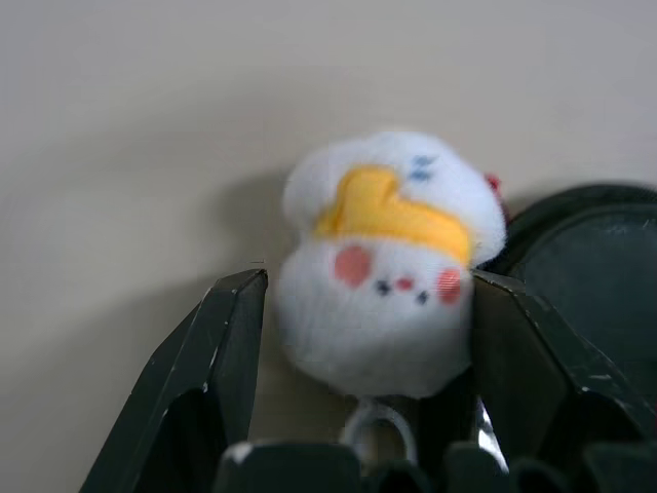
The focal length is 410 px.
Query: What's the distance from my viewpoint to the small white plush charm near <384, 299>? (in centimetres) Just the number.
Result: 8.5
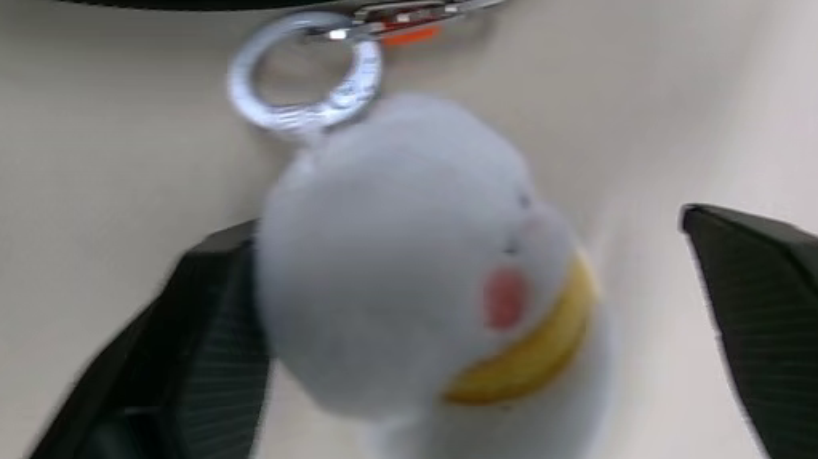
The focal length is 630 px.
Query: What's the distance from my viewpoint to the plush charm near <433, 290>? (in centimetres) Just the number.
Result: 8.0
